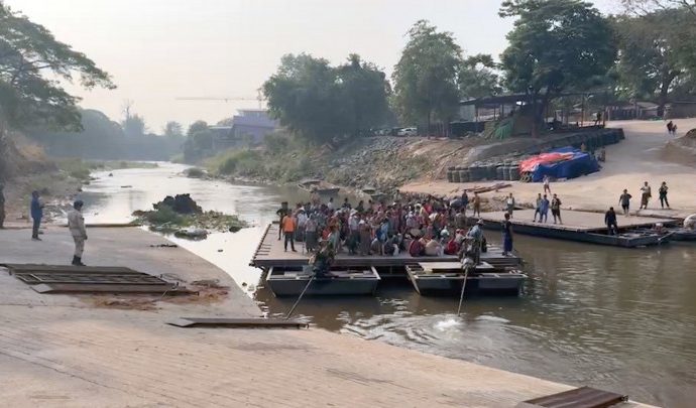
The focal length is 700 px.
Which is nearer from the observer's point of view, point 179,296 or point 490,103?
point 179,296

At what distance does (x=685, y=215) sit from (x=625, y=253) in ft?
24.1

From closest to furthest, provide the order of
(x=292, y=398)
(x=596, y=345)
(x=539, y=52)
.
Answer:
(x=292, y=398), (x=596, y=345), (x=539, y=52)

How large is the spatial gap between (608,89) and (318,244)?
58.3 meters

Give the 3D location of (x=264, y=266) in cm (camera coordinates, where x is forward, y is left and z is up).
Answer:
(1983, 235, -177)

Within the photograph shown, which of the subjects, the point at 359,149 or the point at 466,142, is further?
the point at 359,149

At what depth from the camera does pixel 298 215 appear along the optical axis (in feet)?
75.0

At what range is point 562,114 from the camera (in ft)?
212

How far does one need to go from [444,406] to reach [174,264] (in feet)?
44.6

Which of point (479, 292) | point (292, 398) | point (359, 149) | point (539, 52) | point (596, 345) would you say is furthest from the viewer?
point (359, 149)

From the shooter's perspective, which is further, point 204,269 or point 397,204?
point 397,204

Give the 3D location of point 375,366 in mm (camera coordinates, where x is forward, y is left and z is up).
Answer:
(10258, -405, -2371)

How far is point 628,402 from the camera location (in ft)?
29.6

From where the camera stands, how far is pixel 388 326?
51.8 ft

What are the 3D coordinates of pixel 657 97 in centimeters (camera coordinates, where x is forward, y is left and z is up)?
(7156, -3149, 1089)

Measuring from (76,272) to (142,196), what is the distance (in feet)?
138

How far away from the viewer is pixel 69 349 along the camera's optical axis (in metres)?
9.48

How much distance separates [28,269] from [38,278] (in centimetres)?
116

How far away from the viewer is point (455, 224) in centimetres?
2384

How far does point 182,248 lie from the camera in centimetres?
2406

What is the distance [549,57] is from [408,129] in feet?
90.7

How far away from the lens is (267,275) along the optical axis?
19562 millimetres

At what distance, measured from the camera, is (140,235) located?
88.1ft
